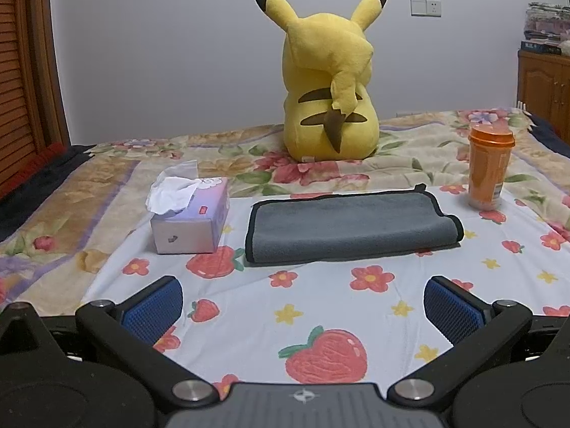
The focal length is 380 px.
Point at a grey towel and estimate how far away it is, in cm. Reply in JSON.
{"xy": [348, 227], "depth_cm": 53.1}
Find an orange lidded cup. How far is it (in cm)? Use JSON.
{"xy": [488, 165], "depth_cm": 55.9}
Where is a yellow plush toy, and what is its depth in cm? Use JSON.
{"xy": [327, 85], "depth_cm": 84.0}
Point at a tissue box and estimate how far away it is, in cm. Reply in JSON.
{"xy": [191, 216], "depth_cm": 49.1}
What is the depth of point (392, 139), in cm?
102.4
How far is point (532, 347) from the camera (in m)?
0.082
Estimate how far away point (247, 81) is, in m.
1.787
